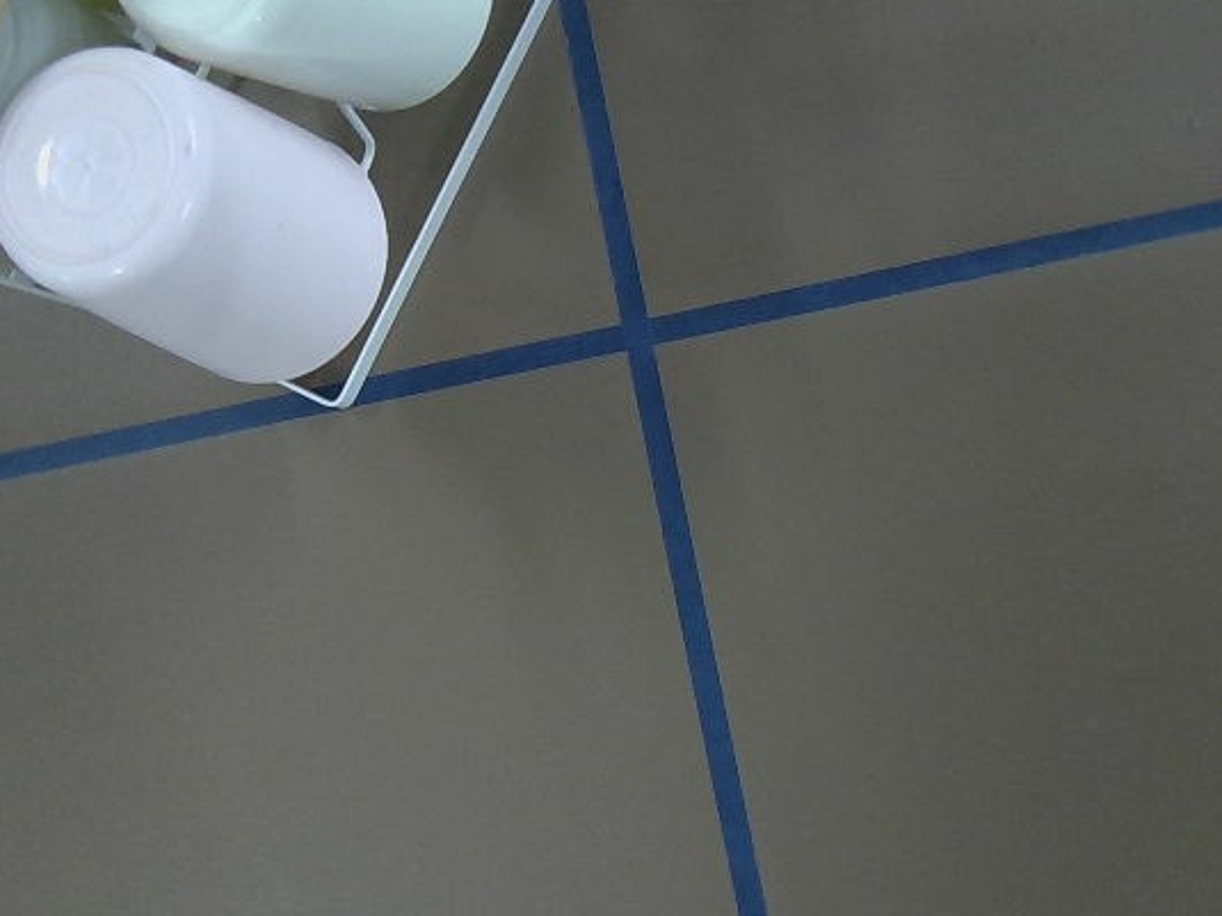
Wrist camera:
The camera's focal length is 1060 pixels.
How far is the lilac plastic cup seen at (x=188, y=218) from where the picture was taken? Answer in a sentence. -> Measured from the camera, the lilac plastic cup seen at (x=188, y=218) is 23.6 cm away.
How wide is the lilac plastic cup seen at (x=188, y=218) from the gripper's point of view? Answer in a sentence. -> The width of the lilac plastic cup seen at (x=188, y=218) is 6.2 cm.
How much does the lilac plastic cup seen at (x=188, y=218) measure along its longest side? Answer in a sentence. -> Measured along its longest side, the lilac plastic cup seen at (x=188, y=218) is about 10.0 cm.
